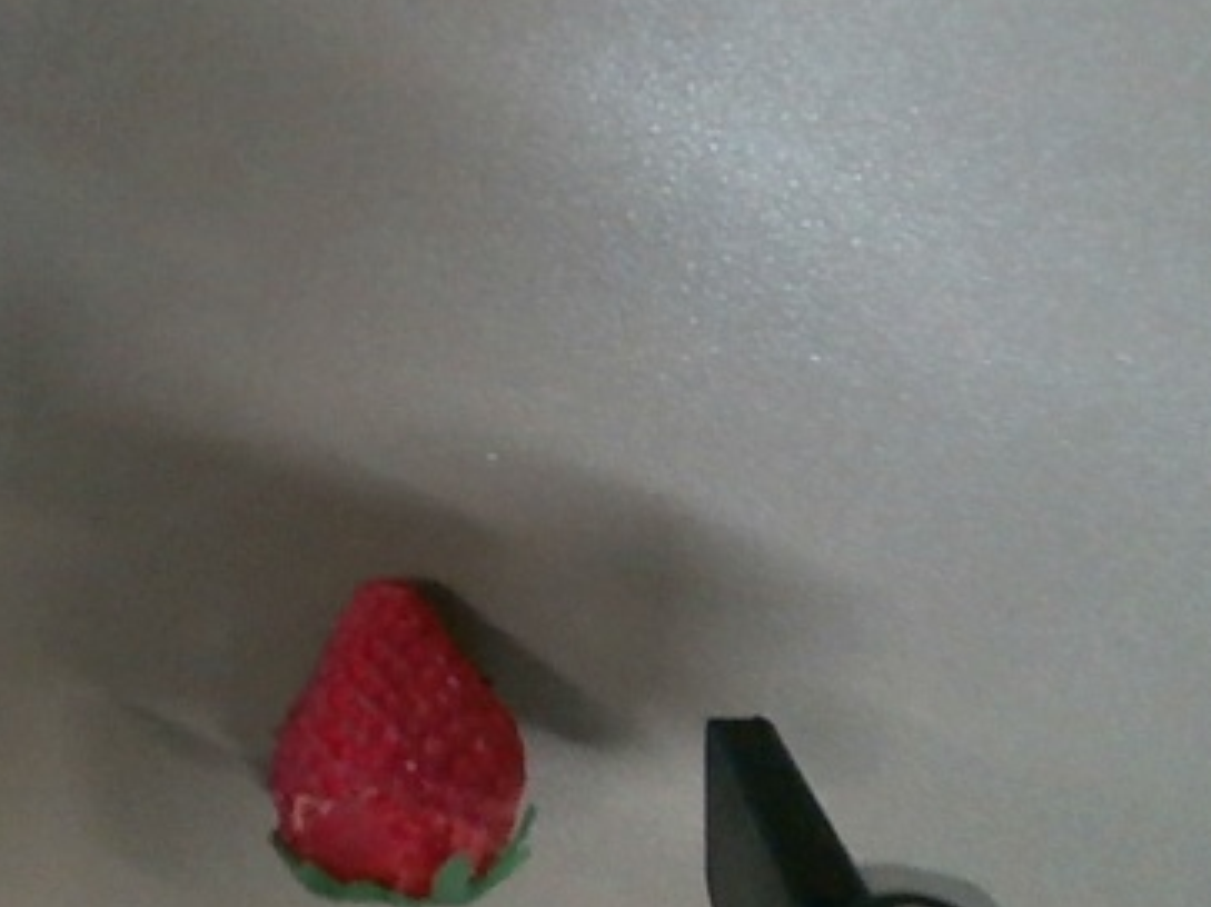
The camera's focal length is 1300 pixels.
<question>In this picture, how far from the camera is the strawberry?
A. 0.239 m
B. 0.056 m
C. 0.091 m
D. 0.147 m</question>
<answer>D</answer>
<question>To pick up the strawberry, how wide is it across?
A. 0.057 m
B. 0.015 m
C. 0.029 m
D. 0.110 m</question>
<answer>C</answer>
